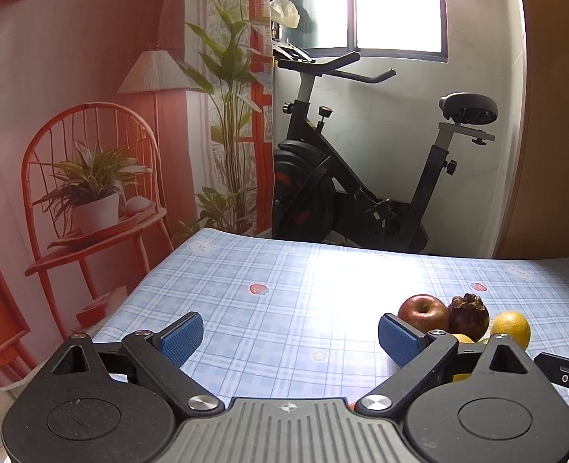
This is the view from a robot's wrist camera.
The photo places the apple at (422, 312) at a depth of 11.2 inches.
The photo places the surface at (385, 94) at a depth of 45.5 inches.
The photo places the red chair at (91, 200) at a depth of 25.0 inches.
The photo places the surface at (170, 311) at a depth of 14.4 inches.
The photo places the surface at (37, 276) at a depth of 21.2 inches.
The photo places the surface at (206, 329) at a depth of 13.3 inches.
Measured from the camera, the surface at (265, 253) is 20.0 inches away.
